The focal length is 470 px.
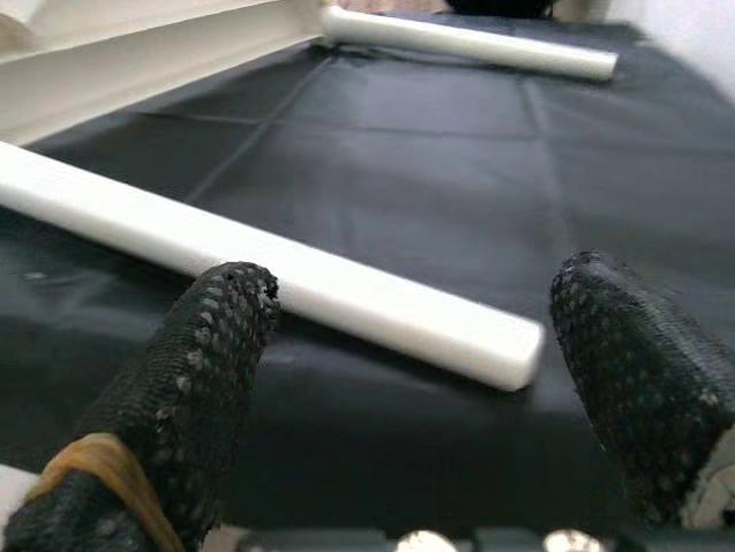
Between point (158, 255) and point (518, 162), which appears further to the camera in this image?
point (518, 162)

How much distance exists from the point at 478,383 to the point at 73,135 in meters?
0.394

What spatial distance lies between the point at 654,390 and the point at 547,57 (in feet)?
1.962

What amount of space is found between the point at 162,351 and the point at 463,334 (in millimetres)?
131

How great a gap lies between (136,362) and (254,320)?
2.5 centimetres

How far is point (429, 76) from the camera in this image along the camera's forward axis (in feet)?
1.803

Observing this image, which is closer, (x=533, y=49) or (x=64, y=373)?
(x=64, y=373)

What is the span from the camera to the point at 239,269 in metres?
0.090

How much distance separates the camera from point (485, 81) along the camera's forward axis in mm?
528

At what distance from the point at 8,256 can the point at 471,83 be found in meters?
0.461

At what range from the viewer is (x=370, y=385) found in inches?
7.61

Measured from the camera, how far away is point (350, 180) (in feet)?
1.109

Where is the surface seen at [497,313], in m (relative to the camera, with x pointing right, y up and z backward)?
(0.052, -0.015, -0.186)

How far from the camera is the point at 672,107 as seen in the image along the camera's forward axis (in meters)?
0.453

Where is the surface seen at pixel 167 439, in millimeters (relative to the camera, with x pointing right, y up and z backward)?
(-25, -20, -58)

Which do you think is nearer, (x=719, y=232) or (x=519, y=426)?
(x=519, y=426)

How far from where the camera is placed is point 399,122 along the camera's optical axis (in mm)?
428

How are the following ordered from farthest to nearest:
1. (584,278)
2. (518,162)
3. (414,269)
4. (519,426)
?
1. (518,162)
2. (414,269)
3. (519,426)
4. (584,278)

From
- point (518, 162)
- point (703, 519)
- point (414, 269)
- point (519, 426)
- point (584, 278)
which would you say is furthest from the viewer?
point (518, 162)

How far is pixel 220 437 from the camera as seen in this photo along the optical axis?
0.070 metres

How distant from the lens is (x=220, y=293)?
8.0 cm

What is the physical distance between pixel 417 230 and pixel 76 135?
0.313m

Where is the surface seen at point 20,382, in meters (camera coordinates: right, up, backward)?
(-0.149, -0.046, -0.201)
